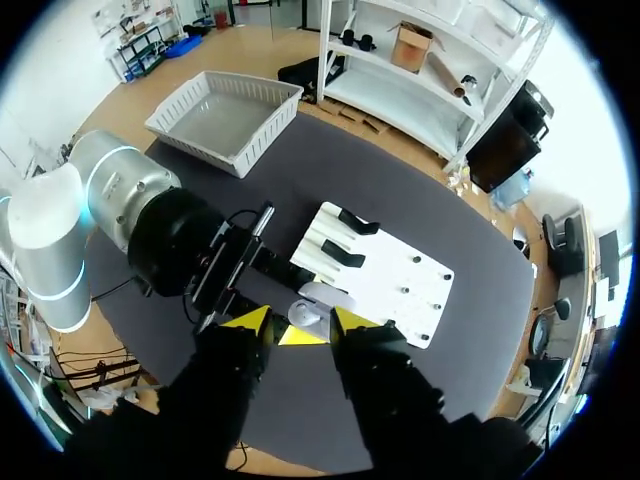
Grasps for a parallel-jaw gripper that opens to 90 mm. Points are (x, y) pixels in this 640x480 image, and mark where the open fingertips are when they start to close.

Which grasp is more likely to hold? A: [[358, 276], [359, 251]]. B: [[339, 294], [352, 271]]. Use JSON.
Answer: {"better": "A", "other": "finger_hits_object"}

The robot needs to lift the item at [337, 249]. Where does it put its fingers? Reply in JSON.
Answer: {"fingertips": [[334, 268], [345, 245]]}

